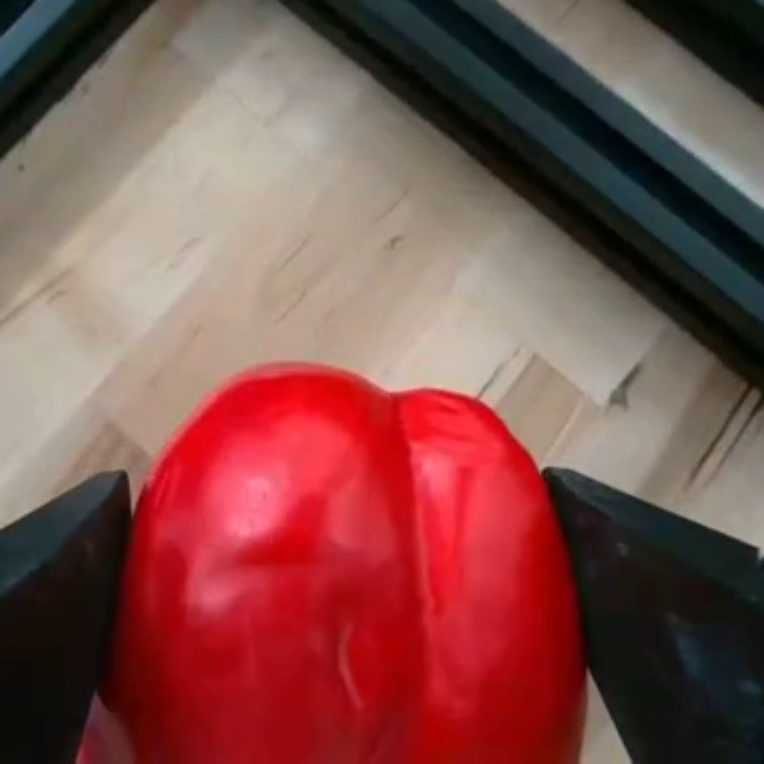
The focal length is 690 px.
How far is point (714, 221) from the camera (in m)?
0.136
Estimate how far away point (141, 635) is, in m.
0.087
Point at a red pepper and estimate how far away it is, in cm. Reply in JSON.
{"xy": [351, 627], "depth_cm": 8.3}
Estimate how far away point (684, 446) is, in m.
0.146
